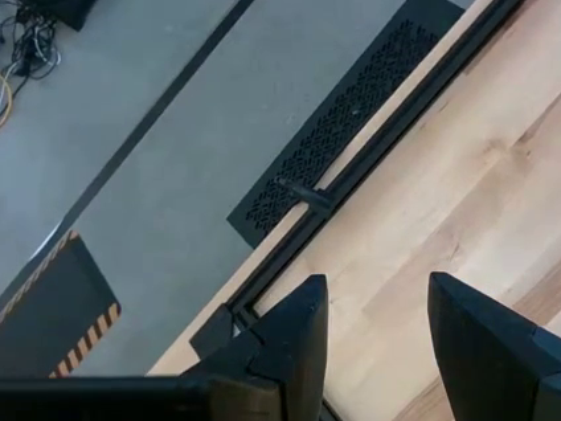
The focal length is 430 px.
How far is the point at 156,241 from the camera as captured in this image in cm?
179.2

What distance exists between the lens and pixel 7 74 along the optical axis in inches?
109.29

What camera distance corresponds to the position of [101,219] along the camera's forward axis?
2.00 metres

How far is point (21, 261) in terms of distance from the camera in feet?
7.32

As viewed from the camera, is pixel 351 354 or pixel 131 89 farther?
pixel 131 89

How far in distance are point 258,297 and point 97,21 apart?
244.2 cm

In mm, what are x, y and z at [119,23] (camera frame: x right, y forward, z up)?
(-820, 2350, 968)

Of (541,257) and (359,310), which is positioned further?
(359,310)

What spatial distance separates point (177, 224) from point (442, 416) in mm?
1501

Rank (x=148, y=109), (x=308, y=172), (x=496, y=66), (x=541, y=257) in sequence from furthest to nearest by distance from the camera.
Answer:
1. (x=148, y=109)
2. (x=308, y=172)
3. (x=496, y=66)
4. (x=541, y=257)

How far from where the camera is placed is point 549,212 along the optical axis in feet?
1.21

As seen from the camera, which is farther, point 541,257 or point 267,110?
point 267,110

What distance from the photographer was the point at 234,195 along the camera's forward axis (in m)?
1.66

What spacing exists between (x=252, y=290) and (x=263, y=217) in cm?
37.2

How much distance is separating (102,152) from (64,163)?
0.27 metres

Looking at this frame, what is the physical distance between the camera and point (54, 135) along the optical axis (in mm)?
2375

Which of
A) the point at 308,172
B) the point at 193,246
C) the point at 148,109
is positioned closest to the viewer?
the point at 308,172

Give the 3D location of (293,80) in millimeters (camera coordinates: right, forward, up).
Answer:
(53, 1673, 503)

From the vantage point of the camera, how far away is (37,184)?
2.34 m

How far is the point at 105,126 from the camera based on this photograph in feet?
7.17

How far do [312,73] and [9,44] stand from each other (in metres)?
2.20

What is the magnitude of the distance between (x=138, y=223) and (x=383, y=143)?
5.210 ft

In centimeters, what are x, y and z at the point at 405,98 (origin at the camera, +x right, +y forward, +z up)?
(13.6, 45.4, 12.2)
